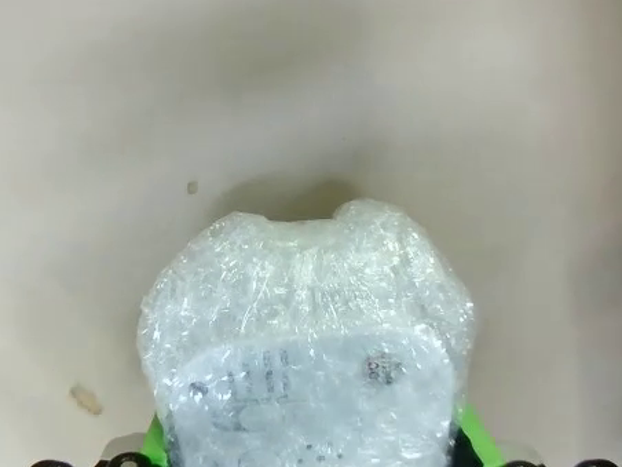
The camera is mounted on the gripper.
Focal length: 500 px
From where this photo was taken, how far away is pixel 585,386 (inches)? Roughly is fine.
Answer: 7 inches.
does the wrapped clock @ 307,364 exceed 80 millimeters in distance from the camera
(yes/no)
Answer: Yes
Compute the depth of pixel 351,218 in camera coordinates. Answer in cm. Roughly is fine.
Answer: 12 centimeters, roughly.
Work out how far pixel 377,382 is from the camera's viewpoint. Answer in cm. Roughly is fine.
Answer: Roughly 10 centimeters from the viewpoint.
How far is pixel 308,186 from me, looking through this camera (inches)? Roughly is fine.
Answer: About 6 inches from the camera.
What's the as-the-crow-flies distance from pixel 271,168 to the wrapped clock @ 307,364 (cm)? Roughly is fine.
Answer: They're about 7 centimeters apart.
